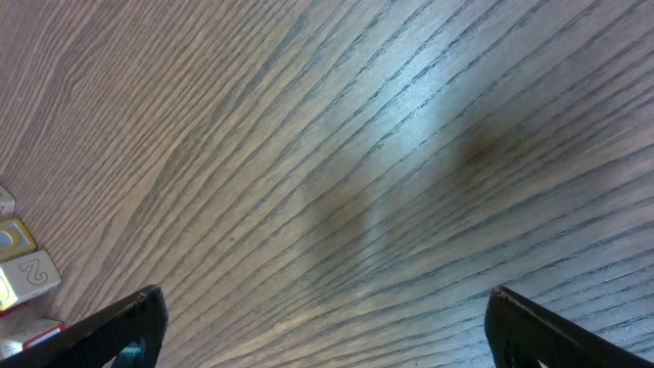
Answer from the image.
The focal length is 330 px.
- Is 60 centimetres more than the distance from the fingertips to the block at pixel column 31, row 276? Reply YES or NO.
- YES
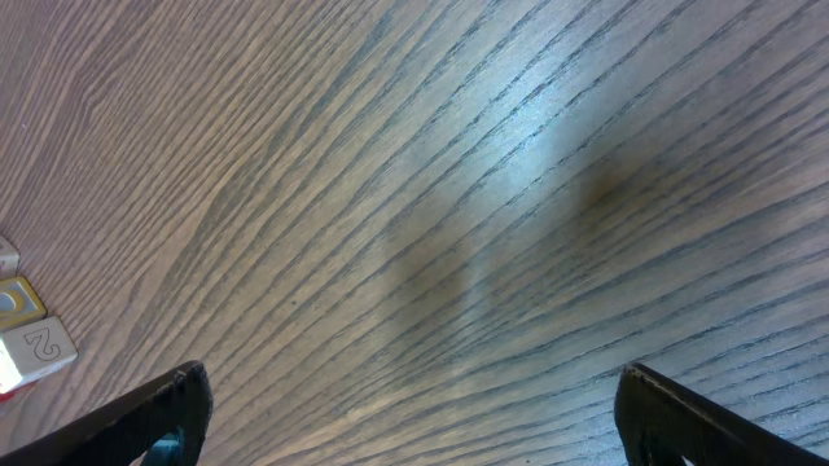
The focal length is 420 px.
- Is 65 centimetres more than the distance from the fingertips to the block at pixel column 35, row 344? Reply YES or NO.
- YES
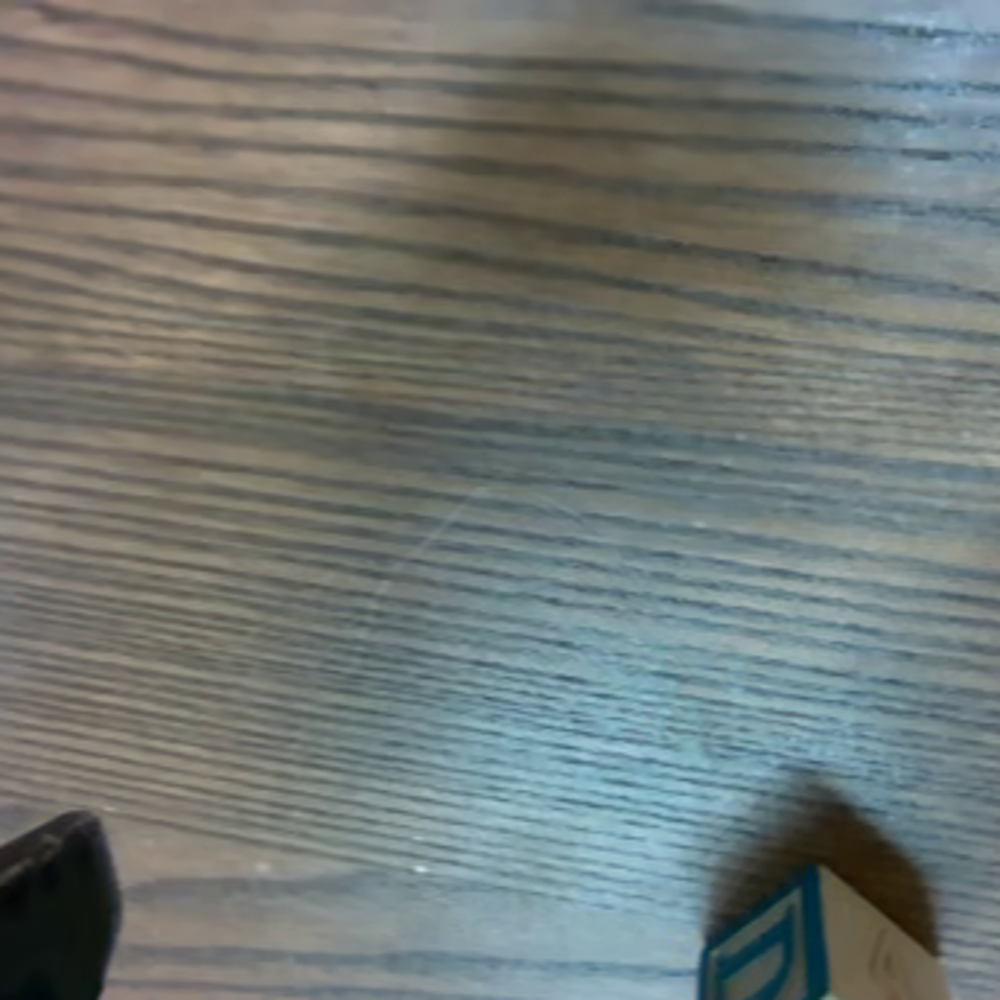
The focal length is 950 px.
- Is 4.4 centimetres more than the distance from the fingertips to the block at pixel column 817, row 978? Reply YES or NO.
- NO
